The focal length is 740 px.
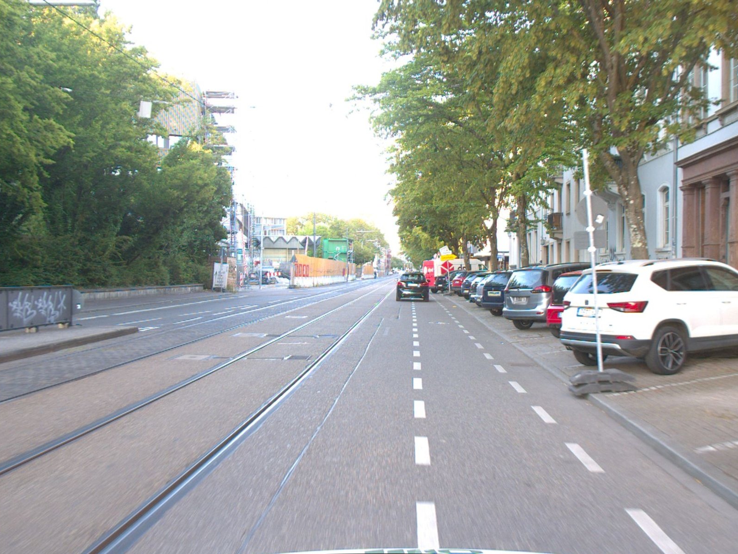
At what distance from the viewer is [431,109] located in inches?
1219

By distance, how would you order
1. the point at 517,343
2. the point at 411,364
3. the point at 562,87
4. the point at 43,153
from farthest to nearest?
1. the point at 43,153
2. the point at 517,343
3. the point at 562,87
4. the point at 411,364

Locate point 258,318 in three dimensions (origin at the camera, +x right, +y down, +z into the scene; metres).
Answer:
(-3.31, 1.19, 22.46)

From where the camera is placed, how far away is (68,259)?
35262mm

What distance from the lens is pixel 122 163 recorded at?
34.7m

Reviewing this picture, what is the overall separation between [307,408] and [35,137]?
21.1 meters

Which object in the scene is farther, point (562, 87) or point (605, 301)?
point (562, 87)

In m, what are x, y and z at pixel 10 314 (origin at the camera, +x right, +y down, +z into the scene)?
(-7.37, 0.73, 15.51)

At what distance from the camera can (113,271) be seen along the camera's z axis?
39734mm

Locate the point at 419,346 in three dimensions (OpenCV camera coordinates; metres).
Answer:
(1.01, 1.33, 14.87)

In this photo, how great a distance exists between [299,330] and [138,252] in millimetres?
28187

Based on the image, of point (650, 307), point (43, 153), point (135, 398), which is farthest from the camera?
point (43, 153)

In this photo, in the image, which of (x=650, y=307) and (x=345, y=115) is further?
(x=345, y=115)

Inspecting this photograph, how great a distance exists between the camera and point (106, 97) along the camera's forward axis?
118ft

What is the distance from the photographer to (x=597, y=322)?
11101 millimetres

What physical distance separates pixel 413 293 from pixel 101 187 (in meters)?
16.4

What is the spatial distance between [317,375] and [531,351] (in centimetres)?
533

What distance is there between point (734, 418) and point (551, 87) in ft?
23.8

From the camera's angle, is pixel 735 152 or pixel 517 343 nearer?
pixel 517 343

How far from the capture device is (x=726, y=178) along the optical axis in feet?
71.5

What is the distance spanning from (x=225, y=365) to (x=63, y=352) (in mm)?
3816

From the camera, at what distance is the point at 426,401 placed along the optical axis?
28.3ft

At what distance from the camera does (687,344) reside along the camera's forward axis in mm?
10867
